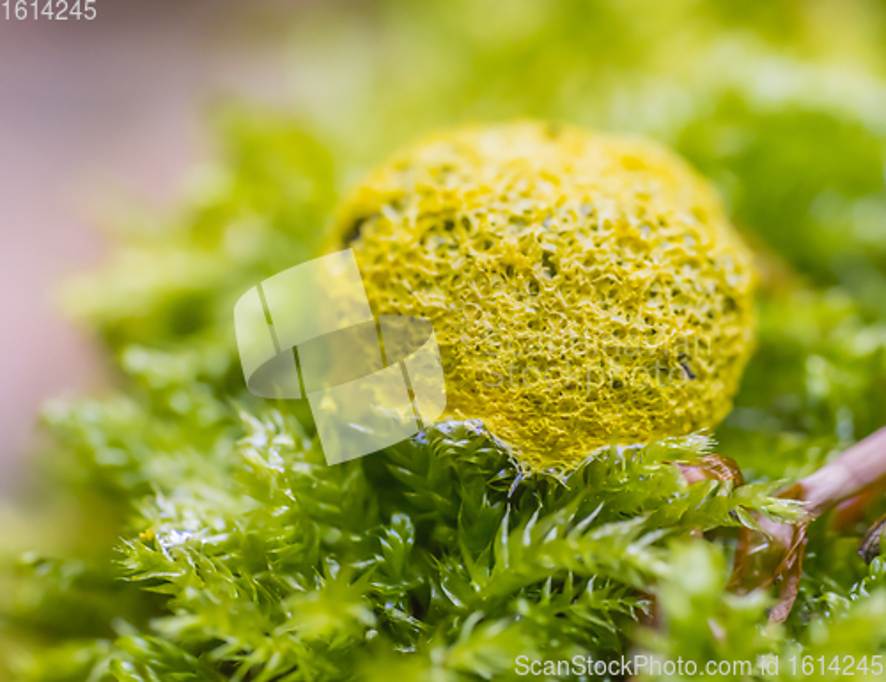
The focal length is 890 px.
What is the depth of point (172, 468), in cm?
7.5
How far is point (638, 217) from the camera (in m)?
0.066
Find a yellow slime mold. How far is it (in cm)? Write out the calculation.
Pixel: (560, 282)
Edges: (362, 186), (741, 371)
Size in pixels = √((741 − 362)² + (371 − 186)²) = 422 px
True size ≈ 3.0 cm
Distance = focal length × true size / size in pixels = 890 × 3.0 / 422 = 6.3 cm
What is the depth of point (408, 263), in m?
0.064
